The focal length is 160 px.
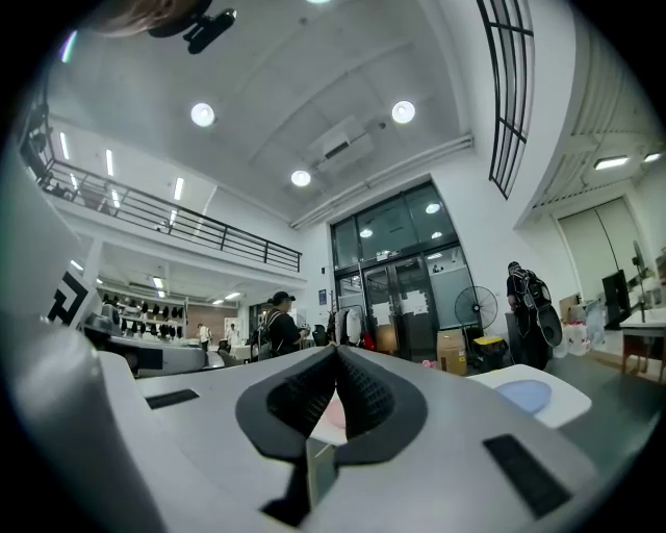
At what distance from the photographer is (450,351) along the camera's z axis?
2.269 metres

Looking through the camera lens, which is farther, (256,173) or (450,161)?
(256,173)

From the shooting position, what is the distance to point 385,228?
15.325 ft

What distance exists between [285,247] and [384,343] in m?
4.391

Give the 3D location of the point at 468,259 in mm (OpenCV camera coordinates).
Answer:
(2903, -234, 2910)

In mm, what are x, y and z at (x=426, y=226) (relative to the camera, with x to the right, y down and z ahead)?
(2429, -1206, 3933)

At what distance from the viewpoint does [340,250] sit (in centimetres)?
557.1

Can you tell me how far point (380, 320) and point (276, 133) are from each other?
6179 millimetres

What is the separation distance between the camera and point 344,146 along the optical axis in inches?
128.30

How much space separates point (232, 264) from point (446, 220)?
18.785ft

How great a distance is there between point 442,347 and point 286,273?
14.983 ft

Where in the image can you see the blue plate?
(526, 397)

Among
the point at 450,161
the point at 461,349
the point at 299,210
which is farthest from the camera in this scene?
the point at 299,210

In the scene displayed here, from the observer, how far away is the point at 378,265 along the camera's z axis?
14.626 ft

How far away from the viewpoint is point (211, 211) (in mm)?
3660

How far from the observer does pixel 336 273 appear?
5268mm

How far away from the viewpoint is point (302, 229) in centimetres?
641.9

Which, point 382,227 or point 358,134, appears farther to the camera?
point 382,227
